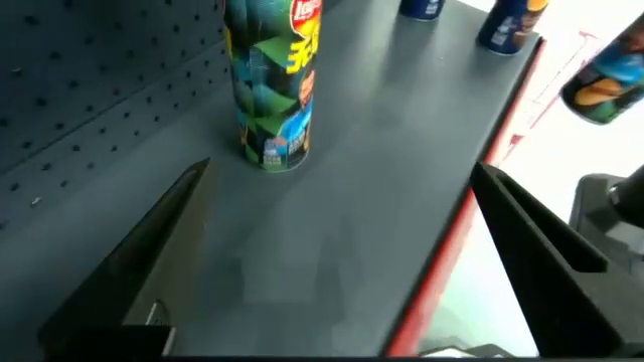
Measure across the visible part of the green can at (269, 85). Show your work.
True size ≈ 6.5 cm
Endpoints: (232, 85), (314, 85)
Size in the image = 314 - 232 = 82 px
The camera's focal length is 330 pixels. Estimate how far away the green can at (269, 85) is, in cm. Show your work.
Distance = focal length × true size / size in the image = 330 × 6.5 / 82 = 26.2 cm
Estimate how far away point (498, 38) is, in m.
0.462
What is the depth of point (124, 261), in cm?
8.0
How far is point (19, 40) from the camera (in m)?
0.219
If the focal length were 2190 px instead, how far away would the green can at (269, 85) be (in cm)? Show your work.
Distance = focal length × true size / size in the image = 2190 × 6.5 / 82 = 173.6 cm
